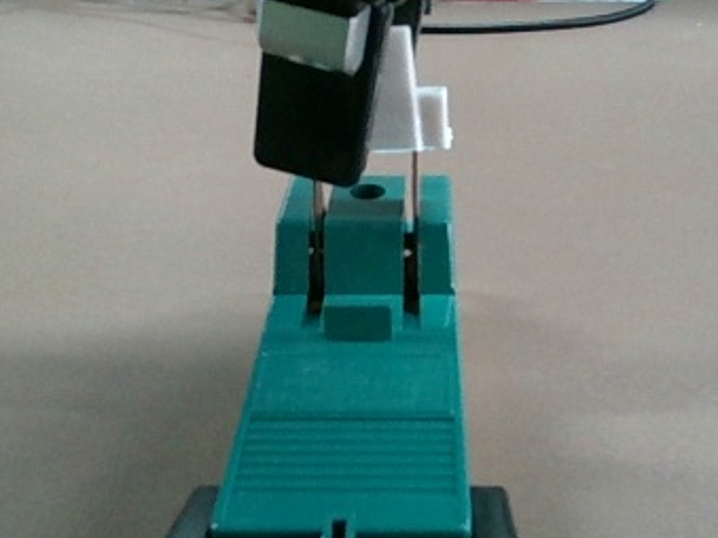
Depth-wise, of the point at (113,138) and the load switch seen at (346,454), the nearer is the load switch seen at (346,454).
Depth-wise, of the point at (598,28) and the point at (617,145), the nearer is the point at (617,145).
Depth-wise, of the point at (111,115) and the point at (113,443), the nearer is the point at (113,443).
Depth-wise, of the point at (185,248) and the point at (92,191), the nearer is the point at (185,248).
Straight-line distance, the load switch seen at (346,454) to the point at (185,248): 0.149 metres.
